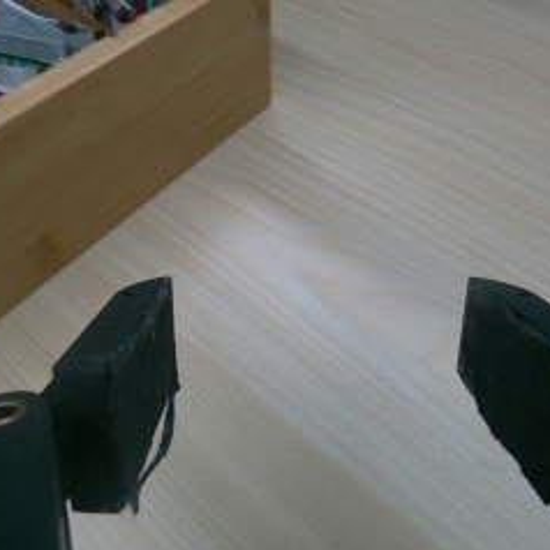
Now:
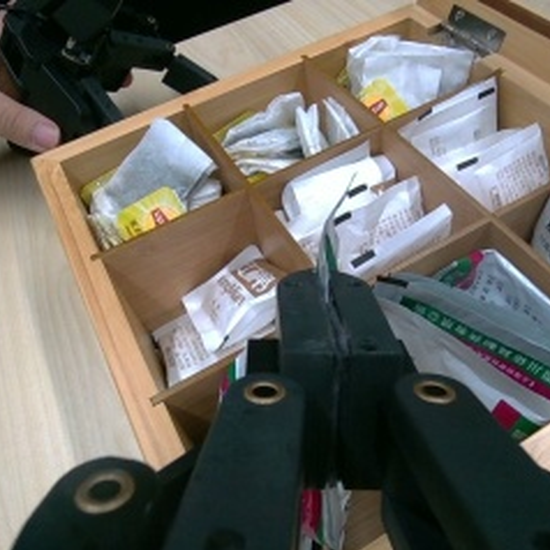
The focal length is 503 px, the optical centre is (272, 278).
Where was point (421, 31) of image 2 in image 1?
out of view
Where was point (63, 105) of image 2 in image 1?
out of view
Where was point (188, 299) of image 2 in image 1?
out of view
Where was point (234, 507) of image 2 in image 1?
on the gripper
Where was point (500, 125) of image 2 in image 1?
out of view
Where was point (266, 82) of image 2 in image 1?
out of view
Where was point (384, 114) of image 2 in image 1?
out of view
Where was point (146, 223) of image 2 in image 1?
out of view
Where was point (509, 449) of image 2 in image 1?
on the gripper
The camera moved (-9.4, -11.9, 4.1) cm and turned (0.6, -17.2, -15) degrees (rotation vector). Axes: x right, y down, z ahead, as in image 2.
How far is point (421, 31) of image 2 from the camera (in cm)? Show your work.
In image 1: out of view, so can't triangulate
Estimated depth ≈ 27.9 cm
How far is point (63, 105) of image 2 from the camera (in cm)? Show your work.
In image 1: out of view, so can't triangulate
Estimated depth ≈ 27.3 cm
